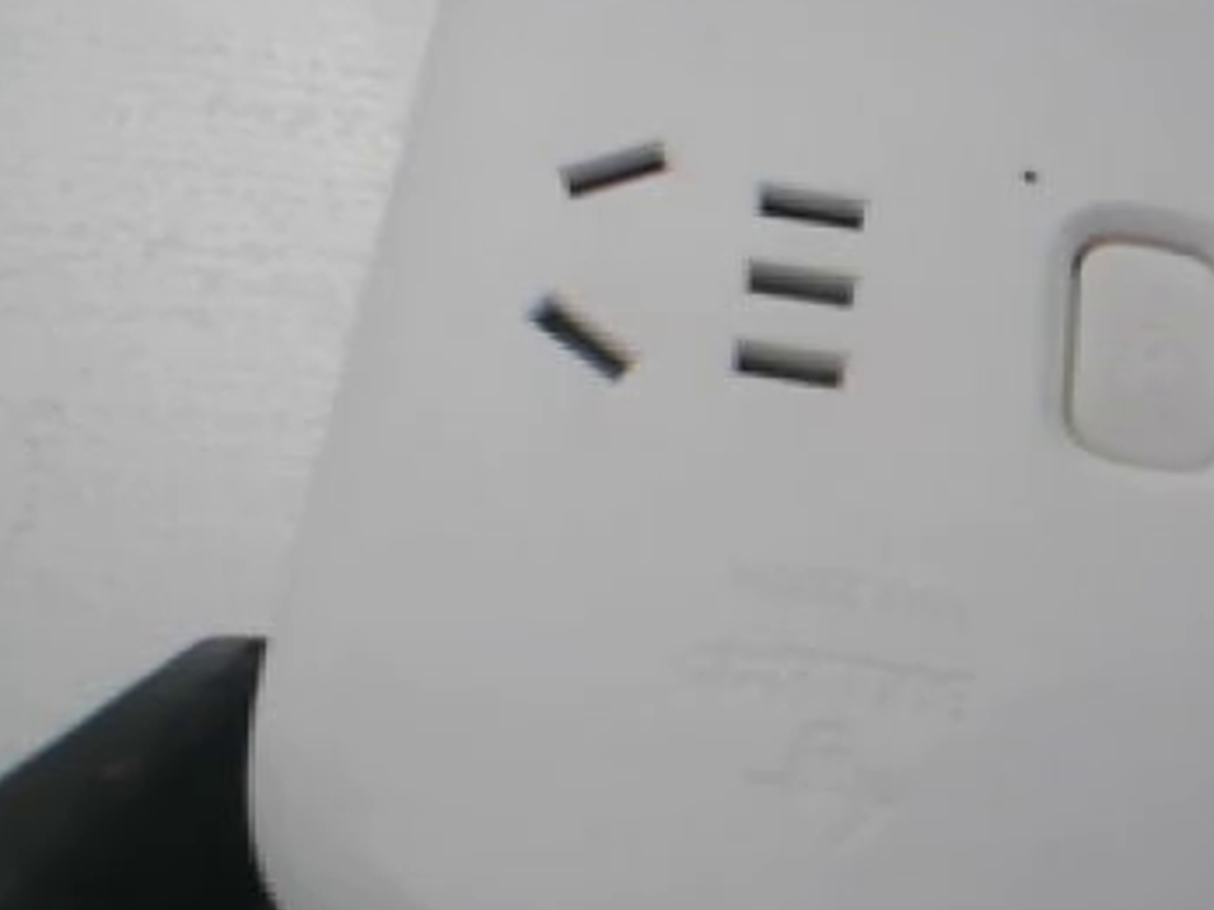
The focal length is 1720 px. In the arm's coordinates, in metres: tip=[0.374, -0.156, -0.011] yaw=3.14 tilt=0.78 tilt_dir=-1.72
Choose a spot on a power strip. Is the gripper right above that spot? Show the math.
Power strip: at (820, 659)
Going straight down, the gripper lands at: (826, 833)
Gap right in the picture ≈ -0.003 m
Gap up in the picture ≈ 0.008 m
Picture right, in the arm's axes = (cos(yaw), sin(yaw)) = (cos(3.14), sin(3.14)) = (-1.000, 0.002)
Picture up, in the arm's axes = (-sin(yaw), cos(yaw)) = (-0.002, -1.000)
Move = gap right * picture right + gap up * picture up = -0.003 * (-1.000, 0.002) + 0.008 * (-0.002, -1.000) = (0.003, -0.008) m
New position = tip + move = (0.374, -0.156) + (0.003, -0.008) = (0.377, -0.164) m
Length of the move = sqrt(0.003^2 + (-0.008)^2) = 0.009 m
Lined up (within 0.02 m)? 0.009 < 0.02, so yes
